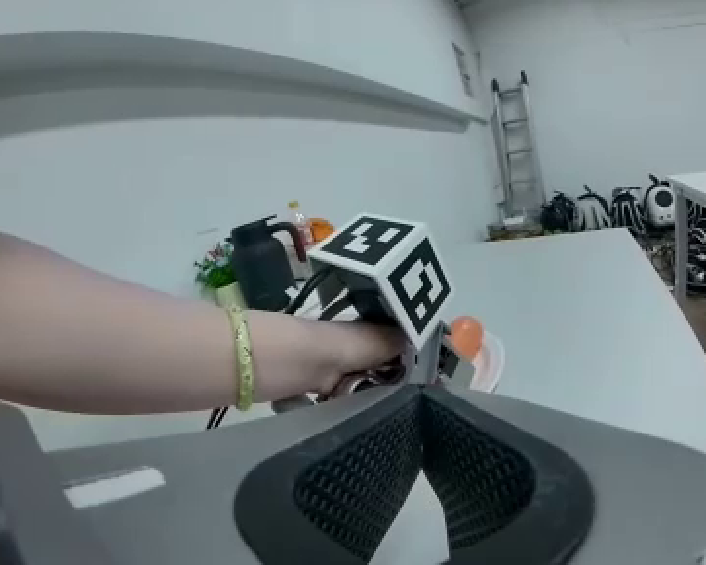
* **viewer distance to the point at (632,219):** 1793 mm.
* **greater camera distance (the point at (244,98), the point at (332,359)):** The point at (244,98).
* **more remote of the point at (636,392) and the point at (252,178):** The point at (252,178).
